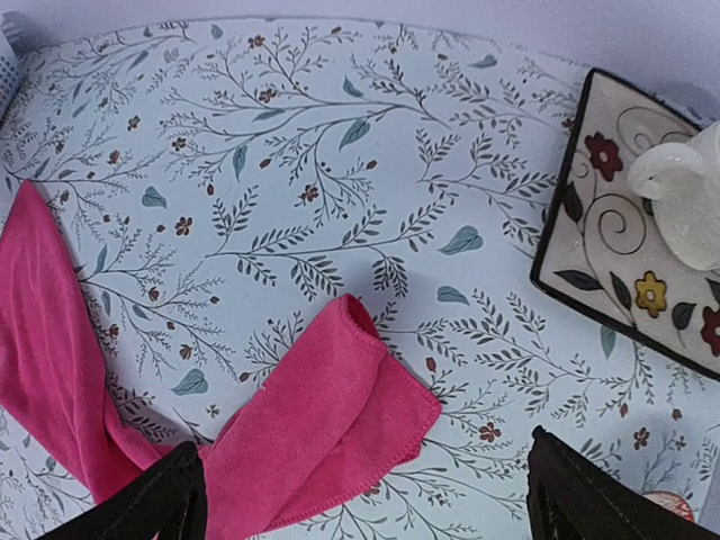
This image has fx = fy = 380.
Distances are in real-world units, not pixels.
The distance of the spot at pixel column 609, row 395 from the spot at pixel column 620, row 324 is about 5 cm.
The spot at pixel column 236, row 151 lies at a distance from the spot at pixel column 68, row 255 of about 20 cm.
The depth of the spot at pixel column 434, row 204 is 27 cm.
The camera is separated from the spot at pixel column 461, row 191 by 27 cm.
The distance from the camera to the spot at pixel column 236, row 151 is 30 cm.
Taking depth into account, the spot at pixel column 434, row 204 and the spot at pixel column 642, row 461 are 26 cm apart.
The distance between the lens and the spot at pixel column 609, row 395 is 23 cm.
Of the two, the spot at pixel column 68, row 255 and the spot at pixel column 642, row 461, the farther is the spot at pixel column 68, row 255.
